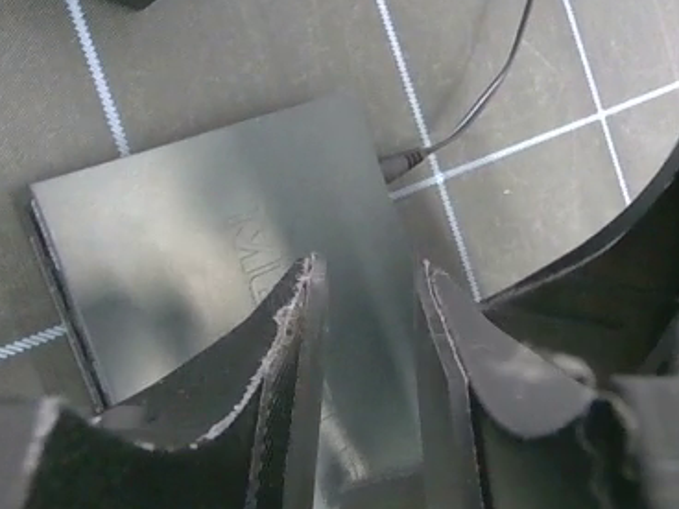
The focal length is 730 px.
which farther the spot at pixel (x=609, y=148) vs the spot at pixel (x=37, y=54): the spot at pixel (x=609, y=148)
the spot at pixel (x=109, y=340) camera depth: 19.7 centimeters
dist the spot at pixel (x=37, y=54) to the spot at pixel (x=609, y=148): 24.1 centimeters
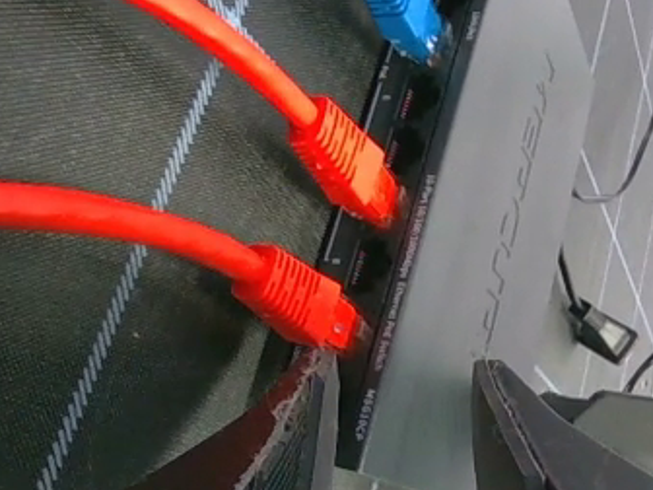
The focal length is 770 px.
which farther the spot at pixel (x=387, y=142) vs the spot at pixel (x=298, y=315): the spot at pixel (x=387, y=142)
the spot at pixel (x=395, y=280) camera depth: 16.8 centimeters
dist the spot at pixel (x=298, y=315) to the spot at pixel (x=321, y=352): 1.0 centimeters
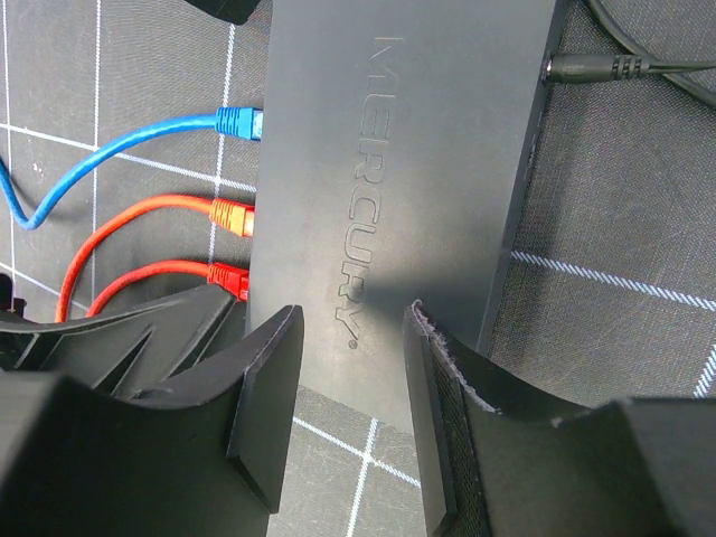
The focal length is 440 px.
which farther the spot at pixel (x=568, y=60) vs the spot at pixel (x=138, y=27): the spot at pixel (x=138, y=27)
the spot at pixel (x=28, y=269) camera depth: 32.6 centimeters
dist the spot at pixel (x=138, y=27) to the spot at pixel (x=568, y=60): 21.9 centimeters
